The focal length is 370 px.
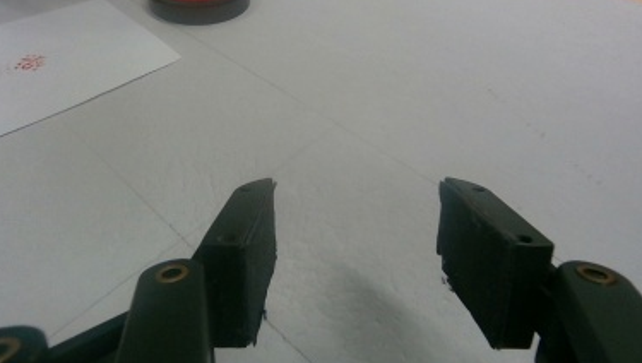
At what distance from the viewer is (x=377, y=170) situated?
170 mm

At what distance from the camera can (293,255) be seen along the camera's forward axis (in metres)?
0.139

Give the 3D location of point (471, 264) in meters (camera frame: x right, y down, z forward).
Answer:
(0.033, 0.018, 0.080)

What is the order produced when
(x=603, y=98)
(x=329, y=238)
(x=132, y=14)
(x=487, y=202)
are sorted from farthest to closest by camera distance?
(x=132, y=14) > (x=603, y=98) > (x=329, y=238) > (x=487, y=202)

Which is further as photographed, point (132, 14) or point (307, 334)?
point (132, 14)

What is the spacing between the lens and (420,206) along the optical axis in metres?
0.158

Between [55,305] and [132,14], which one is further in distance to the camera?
[132,14]

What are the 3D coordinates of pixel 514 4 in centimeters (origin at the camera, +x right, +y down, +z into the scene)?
(15.3, -14.0, 29.1)

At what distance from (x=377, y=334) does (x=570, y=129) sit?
6.21 inches

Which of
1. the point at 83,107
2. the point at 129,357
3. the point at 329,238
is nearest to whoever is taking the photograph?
the point at 129,357

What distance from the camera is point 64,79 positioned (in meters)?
0.199

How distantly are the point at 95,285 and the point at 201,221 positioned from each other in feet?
0.135

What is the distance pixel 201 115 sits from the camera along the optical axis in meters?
0.187

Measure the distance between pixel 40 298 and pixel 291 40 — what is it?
7.41 inches

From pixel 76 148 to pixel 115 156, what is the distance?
0.020m

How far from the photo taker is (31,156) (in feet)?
0.536

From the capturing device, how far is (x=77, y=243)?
0.138 metres

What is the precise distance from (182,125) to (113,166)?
1.43 inches

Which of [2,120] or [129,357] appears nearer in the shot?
[129,357]

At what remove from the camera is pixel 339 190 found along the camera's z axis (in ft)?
0.527

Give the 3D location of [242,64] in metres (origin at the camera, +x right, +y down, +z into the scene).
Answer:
(-0.046, -0.068, 0.217)

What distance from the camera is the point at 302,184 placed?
16.2 centimetres

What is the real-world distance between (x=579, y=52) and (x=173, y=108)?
0.859 ft
